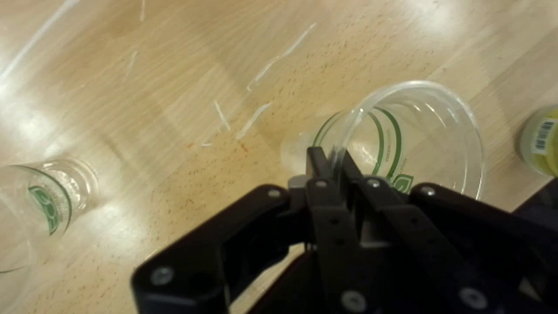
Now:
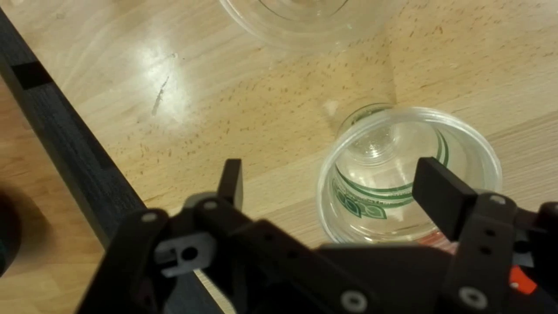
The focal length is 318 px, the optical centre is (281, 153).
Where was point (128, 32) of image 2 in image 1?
out of view
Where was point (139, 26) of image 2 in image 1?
out of view
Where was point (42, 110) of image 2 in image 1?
out of view
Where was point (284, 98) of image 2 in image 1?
[86, 294]
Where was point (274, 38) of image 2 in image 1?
[55, 250]
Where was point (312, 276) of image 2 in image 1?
on the gripper
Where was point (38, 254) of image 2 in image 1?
out of view
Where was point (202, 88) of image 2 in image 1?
[6, 310]
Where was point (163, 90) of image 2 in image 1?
out of view
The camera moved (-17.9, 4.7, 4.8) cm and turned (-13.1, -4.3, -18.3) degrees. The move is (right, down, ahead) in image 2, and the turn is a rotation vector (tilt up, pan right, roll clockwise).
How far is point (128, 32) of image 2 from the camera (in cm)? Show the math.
In image 1: out of view, so can't triangulate
Depth by eye ~ 25.9 cm
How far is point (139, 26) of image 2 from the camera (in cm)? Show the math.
In image 1: out of view, so can't triangulate
Depth by eye ~ 25.7 cm
